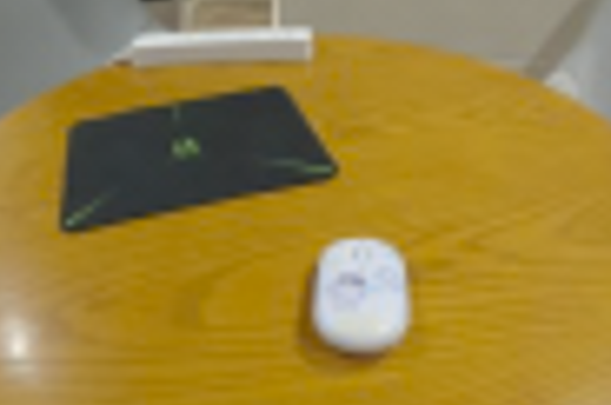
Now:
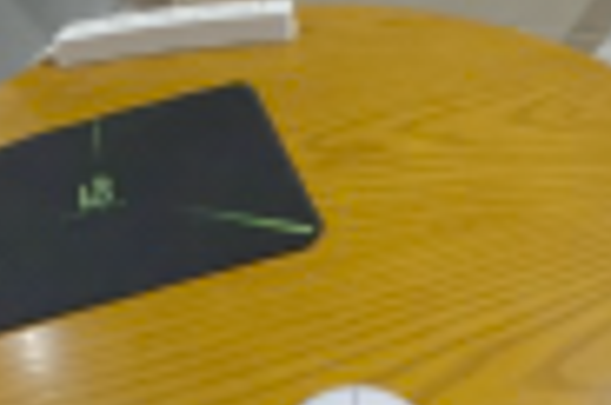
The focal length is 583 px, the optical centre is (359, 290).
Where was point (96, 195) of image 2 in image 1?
[185, 147]
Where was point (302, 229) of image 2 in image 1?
[324, 169]
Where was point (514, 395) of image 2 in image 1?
[449, 253]
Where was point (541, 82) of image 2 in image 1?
[485, 94]
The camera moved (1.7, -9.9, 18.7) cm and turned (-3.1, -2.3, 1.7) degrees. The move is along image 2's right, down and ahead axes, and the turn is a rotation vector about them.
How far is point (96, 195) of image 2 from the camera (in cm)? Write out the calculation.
In image 1: (185, 147)
Lens distortion: too large to triangulate
Estimated depth ≈ 33.9 cm
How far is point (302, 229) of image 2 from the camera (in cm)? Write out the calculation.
In image 1: (324, 169)
Lens distortion: small
Corrected for the turn = (324, 169) rotated by (3.1, 2.3, -1.7) degrees = (343, 137)
Disparity in y = 137 − 229 = -92 px
Pixels from centre = 137 − 290 = -153 px
Depth = (focal length × move down − pixels from centre × move ahead) / disparity = (583 × (-9.9) − (-153) × 18.7) / (-92) = (-5771.7 − (-2861.1)) / (-92) = -2910.6 / (-92) = 31.6 cm
